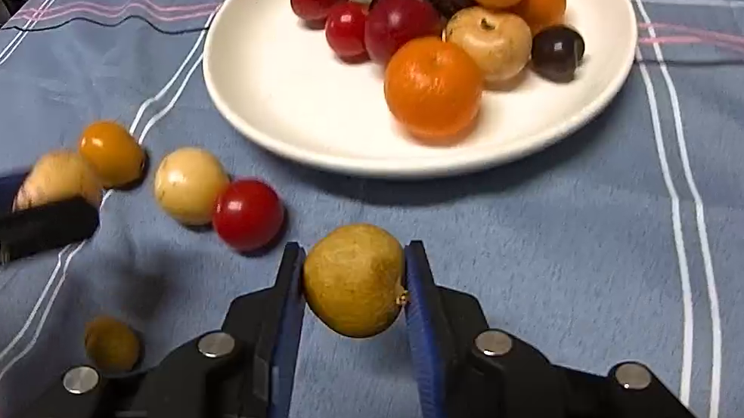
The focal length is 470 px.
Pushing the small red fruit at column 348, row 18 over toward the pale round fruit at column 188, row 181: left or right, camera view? Left
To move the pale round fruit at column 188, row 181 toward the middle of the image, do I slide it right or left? Right
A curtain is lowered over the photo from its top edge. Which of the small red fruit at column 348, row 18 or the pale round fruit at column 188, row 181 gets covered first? The small red fruit
